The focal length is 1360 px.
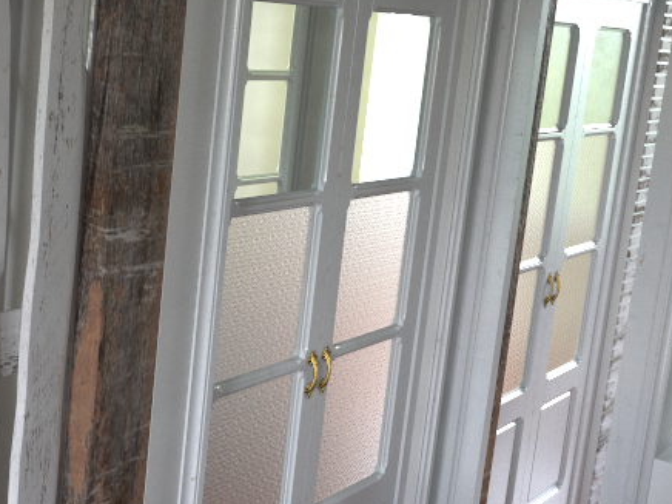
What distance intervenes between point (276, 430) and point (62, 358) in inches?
34.3

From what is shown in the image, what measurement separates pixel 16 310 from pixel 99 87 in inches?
16.8

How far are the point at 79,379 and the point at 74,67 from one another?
1.93 feet

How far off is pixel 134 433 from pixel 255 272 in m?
0.53

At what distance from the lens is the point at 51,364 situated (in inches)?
99.0

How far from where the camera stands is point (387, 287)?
3656mm

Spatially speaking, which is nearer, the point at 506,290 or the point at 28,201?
the point at 506,290

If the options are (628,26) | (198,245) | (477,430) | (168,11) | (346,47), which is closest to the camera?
(168,11)

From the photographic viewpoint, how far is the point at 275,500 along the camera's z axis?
336cm

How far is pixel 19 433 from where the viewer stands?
2.49 metres

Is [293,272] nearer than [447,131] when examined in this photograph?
Yes

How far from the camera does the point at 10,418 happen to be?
4.61 metres

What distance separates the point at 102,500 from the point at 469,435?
1577mm

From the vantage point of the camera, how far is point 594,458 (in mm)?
5380

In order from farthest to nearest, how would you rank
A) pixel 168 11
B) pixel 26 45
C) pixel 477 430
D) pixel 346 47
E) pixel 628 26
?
1. pixel 628 26
2. pixel 26 45
3. pixel 477 430
4. pixel 346 47
5. pixel 168 11

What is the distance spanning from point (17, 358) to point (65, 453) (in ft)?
0.85

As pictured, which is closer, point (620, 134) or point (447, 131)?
point (447, 131)

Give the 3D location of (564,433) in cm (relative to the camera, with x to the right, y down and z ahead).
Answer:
(87, 69, 517)

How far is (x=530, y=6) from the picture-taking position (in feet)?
12.3

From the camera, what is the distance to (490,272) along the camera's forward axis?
3.89 meters

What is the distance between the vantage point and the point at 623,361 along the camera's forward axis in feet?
12.2

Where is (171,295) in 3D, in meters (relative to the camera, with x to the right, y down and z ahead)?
(-0.32, 0.09, 2.72)

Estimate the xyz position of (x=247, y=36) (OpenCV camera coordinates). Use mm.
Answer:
(-185, -451, 2875)
